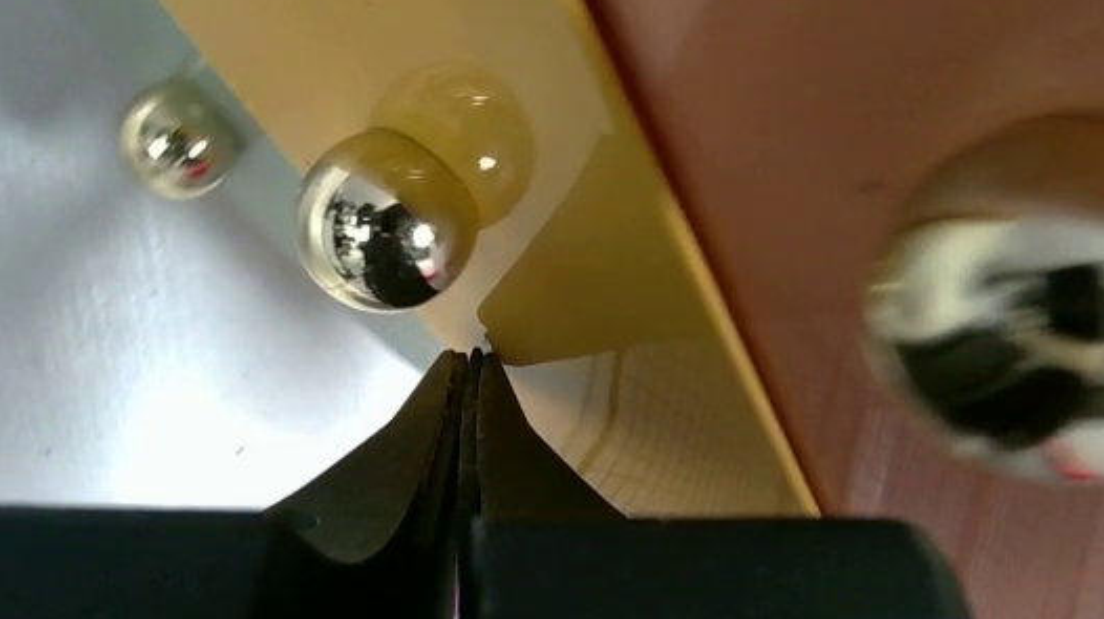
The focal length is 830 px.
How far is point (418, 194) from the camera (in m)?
0.11
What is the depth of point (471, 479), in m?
0.09
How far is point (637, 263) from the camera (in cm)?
10.7
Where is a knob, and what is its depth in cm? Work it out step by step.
Position in the image: (177, 141)
Endpoints: (139, 95), (213, 186)
Apparent size = √((213 − 139)² + (186 − 95)²) = 117 px
Actual size ≈ 2.8 cm
Distance from the camera = focal length × actual size / apparent size = 830 × 2.8 / 117 = 19.9 cm
